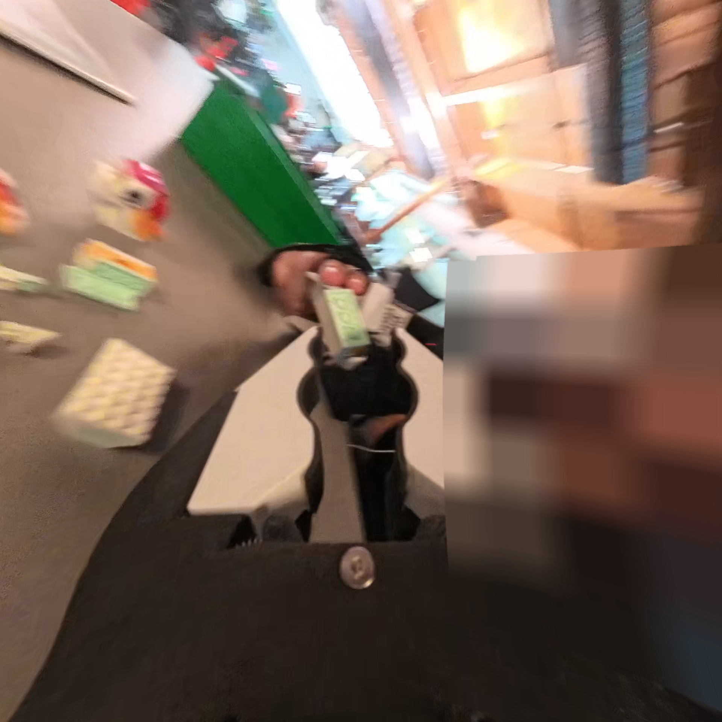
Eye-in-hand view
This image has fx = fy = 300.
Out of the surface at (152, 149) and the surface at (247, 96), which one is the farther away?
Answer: the surface at (247, 96)
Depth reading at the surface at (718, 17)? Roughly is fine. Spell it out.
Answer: one hundred fifty-five centimetres
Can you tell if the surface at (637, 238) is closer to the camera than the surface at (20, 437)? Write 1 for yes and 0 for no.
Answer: 0
